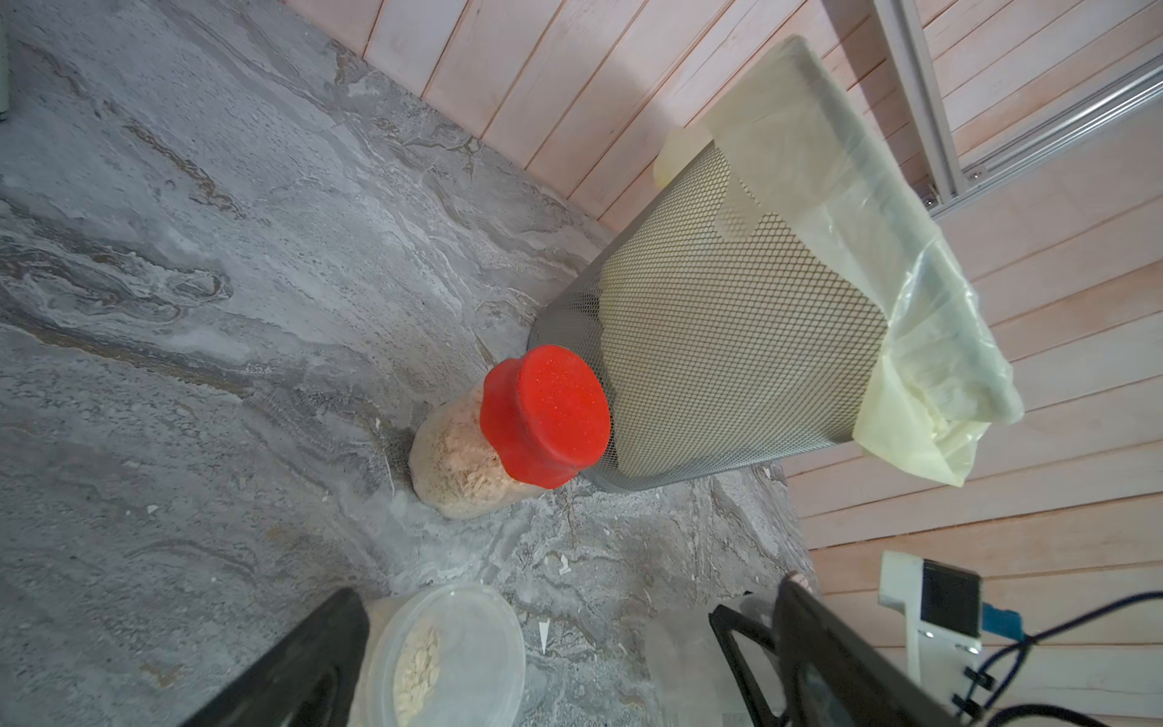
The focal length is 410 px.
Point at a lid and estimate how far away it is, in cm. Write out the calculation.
Position in the image: (543, 407)
Endpoints: (511, 359), (579, 471)
Size in pixels = sqrt((579 - 511)**2 + (471 - 359)**2) = 131 px
True size ~ 6.2 cm
Distance from the camera = focal length * true size / size in pixels = 410 * 6.2 / 131 = 19.4 cm
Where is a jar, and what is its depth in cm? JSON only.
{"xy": [503, 445], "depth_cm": 19.9}
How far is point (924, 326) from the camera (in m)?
0.186
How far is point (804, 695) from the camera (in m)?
0.080
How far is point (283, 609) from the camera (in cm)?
20.5
